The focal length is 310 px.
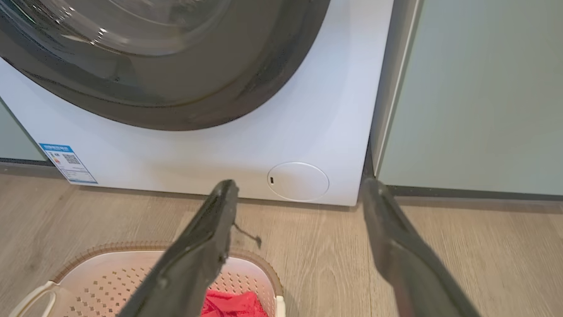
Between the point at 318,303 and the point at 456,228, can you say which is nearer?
the point at 318,303

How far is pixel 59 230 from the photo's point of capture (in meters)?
0.639

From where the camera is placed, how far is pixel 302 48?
331mm

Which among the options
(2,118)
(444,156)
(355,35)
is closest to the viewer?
(355,35)

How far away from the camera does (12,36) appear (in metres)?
0.397

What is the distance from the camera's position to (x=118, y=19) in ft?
1.318

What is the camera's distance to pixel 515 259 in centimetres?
54.1

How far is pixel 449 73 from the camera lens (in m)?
0.393

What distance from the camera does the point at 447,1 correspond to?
329mm

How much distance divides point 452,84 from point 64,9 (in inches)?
20.51

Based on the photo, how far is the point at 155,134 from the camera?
522 mm

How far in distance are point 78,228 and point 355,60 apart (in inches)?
24.26

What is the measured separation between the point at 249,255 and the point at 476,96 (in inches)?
14.80

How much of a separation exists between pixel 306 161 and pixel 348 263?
7.74 inches

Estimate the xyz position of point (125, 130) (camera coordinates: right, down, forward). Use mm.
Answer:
(-259, -47, 526)

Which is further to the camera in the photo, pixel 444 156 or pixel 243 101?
pixel 444 156

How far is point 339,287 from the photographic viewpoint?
530 mm

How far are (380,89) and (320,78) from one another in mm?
96

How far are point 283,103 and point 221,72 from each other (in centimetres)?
9.9

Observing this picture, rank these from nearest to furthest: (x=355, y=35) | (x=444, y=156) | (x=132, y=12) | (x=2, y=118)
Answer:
(x=355, y=35), (x=132, y=12), (x=444, y=156), (x=2, y=118)

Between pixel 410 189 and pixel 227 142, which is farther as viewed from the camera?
pixel 410 189

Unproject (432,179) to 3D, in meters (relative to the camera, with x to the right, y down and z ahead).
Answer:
(0.266, 0.036, 0.542)

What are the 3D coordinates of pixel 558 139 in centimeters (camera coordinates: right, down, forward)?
(42.7, -2.8, 44.9)
